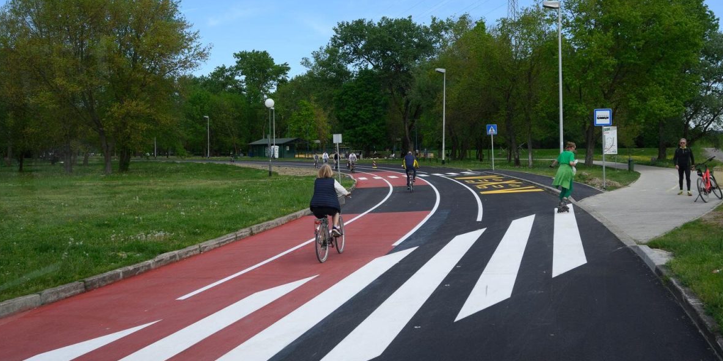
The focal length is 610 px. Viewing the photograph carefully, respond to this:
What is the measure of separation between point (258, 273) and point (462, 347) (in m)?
4.88

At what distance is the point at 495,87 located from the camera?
4919 centimetres

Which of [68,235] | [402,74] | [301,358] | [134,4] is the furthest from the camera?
[402,74]

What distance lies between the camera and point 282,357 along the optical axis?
548 centimetres

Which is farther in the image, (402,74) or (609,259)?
(402,74)

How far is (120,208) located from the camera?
61.2 feet

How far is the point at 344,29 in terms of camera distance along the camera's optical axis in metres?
68.8

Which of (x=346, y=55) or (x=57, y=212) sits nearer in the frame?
(x=57, y=212)

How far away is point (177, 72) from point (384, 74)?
92.2 feet

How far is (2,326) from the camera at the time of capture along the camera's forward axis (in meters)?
7.04

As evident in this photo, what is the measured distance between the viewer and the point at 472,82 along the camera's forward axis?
52.1 meters

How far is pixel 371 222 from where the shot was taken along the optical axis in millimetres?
16373

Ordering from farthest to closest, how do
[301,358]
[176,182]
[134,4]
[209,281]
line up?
[134,4], [176,182], [209,281], [301,358]

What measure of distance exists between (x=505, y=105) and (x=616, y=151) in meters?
23.7

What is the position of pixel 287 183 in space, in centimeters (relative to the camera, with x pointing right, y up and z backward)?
(-370, -15, -3061)

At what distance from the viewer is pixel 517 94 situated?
160 feet

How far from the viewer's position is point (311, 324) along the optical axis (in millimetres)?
6521

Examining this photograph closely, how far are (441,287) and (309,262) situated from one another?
10.2 feet

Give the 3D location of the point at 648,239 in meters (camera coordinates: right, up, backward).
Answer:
(5.13, -1.05, -11.03)

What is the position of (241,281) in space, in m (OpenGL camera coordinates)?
(-1.80, -1.51, -9.12)

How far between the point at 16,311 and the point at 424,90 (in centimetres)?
5501

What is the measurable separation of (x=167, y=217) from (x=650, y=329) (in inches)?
500
